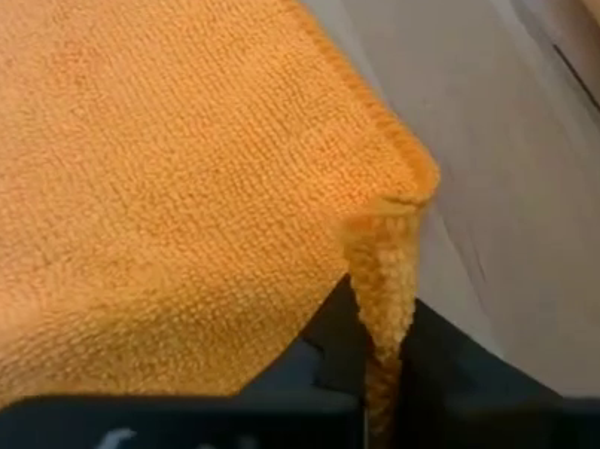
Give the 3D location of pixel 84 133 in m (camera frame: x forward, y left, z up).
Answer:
(0.124, 0.054, 0.023)

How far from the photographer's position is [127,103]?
127 mm

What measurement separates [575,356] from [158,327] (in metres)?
0.096

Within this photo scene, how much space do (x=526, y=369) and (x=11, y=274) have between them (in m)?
0.119

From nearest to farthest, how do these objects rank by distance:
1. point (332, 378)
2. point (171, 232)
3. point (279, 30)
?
point (332, 378)
point (171, 232)
point (279, 30)

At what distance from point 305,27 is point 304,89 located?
0.021m

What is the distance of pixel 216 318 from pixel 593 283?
3.66 inches

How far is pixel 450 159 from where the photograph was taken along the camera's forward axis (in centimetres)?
12.7

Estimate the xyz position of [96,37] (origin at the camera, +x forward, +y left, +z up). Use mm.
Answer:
(133, 55, 50)

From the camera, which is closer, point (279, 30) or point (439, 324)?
point (439, 324)

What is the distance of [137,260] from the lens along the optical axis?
4.42 inches

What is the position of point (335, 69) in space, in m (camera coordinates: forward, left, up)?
(0.131, -0.010, 0.042)

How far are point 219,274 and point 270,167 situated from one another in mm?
30

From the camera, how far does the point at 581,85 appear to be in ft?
0.465

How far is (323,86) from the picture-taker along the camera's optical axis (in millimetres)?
129

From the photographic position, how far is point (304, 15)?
0.451ft

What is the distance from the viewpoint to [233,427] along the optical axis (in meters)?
0.035

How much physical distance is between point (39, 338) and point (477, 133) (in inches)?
4.66

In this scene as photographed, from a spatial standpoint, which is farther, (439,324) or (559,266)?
(559,266)

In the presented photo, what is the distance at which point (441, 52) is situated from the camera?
0.141 metres

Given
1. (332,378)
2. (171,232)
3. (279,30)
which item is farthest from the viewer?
(279,30)

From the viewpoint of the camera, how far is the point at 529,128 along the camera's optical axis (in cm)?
13.3
